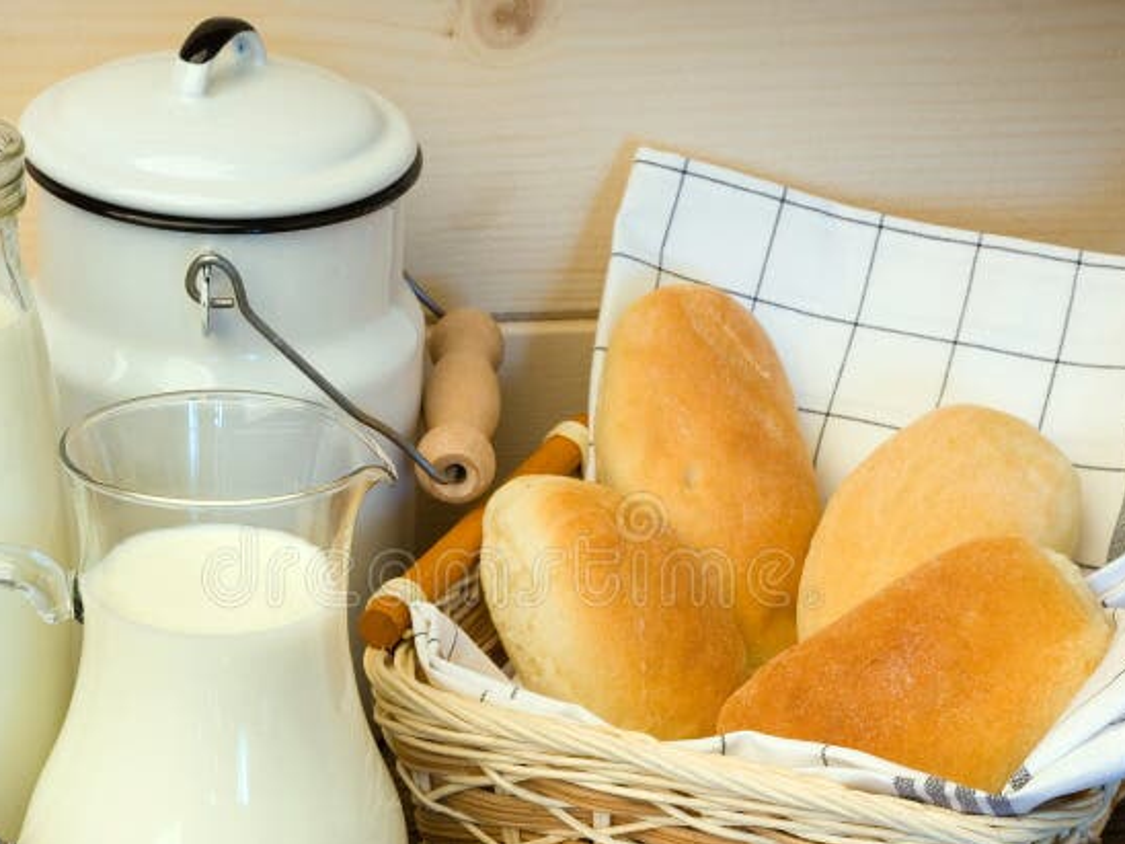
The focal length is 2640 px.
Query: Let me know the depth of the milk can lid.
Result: About 73.5 centimetres
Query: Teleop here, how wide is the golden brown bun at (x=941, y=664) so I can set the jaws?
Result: About 6.2 centimetres
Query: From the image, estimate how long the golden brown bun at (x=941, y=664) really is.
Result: About 11.0 centimetres
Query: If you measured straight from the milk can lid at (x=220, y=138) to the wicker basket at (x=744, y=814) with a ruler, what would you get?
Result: About 23.6 centimetres
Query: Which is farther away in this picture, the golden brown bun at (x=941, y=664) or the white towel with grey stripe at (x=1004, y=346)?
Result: The white towel with grey stripe
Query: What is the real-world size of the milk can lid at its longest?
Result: About 11.2 centimetres
